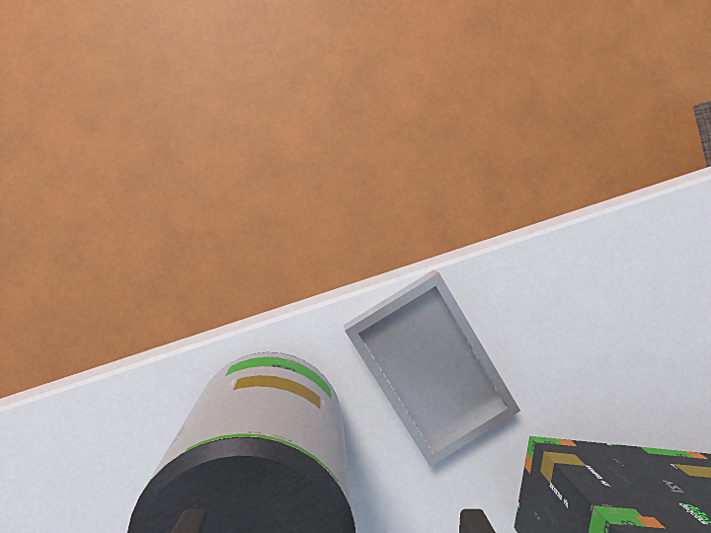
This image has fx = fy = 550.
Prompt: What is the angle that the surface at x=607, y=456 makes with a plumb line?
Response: 0°

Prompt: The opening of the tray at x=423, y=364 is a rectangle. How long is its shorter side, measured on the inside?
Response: 4.5 centimeters

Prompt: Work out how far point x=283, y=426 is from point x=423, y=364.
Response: 11.0 centimeters

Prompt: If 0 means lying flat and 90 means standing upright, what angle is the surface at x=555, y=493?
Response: 90°

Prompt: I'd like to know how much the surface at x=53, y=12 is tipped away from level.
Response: 0°

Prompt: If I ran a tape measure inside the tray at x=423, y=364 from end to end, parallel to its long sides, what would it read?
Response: 7.4 centimeters

